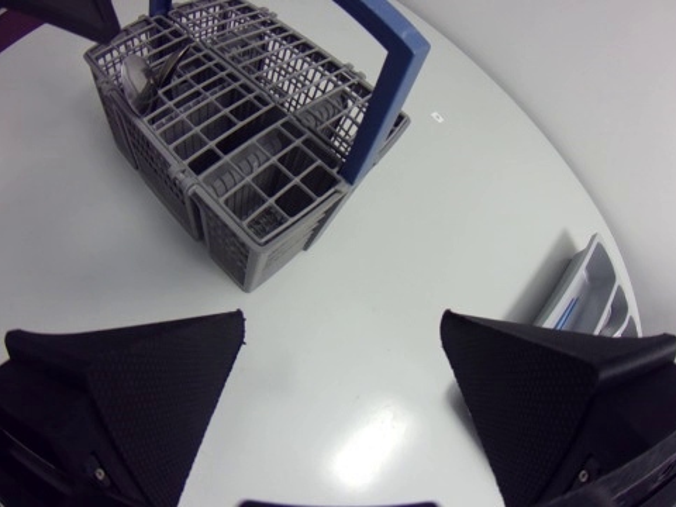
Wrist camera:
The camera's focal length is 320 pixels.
How far away does the spot at 182,244 sit from the point where this was shot? (in millimetres)
Answer:
250 mm.
Could you work out the distance between the spot at 182,244 and the spot at 237,189? (in millimetres)
Answer:
128 mm.
What distance is there between the spot at 249,64 and the spot at 273,33? (in millimetres)
Answer:
63 mm.
From where this photo was taken, how far away is the spot at 107,83? (in millimetres)
Answer:
146 mm.
Does the spot at 237,189 appear deeper in the image than the spot at 249,64?
Answer:
Nope.
Quick one: depth of the spot at 535,41? (in millimetres)
Answer:
422 mm.
Measure the spot at 535,41 to the spot at 159,145, straight line. (in millimetres)
Answer:
644 mm.
Of the spot at 273,33 and the spot at 159,145, which one is farther from the camera?
Answer:
The spot at 273,33.
